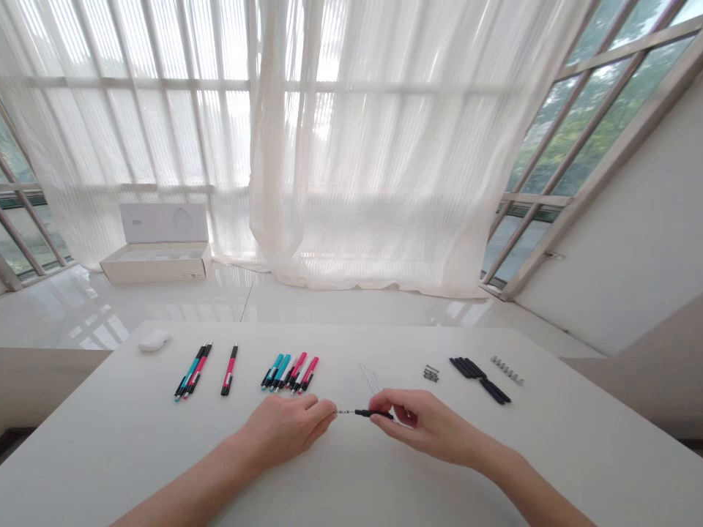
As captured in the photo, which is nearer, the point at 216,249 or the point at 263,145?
the point at 263,145

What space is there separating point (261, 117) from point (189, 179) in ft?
1.306

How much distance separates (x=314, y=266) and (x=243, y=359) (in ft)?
1.907

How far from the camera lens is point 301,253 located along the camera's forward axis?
1.003 metres

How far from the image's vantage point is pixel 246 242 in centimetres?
96.0

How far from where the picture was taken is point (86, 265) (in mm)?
707

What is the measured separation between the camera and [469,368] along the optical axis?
0.521m

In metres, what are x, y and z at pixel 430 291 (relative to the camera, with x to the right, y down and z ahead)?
(0.288, 0.144, 1.017)

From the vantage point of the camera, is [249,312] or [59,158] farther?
[249,312]

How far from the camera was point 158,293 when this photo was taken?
1075 millimetres

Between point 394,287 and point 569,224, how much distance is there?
1.687 ft

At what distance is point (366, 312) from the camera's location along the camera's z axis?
1262 mm

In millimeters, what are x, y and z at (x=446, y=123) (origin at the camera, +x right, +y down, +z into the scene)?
(297, -620, 878)

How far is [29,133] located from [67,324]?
3.308 ft

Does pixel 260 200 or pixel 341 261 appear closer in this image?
pixel 260 200

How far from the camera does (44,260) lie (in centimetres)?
60.0

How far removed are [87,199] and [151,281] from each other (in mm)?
511

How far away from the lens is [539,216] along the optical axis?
912 millimetres

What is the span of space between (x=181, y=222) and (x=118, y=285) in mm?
420

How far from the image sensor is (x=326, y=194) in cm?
85.7

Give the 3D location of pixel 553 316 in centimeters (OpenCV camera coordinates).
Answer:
(57.7, 21.0, 89.4)
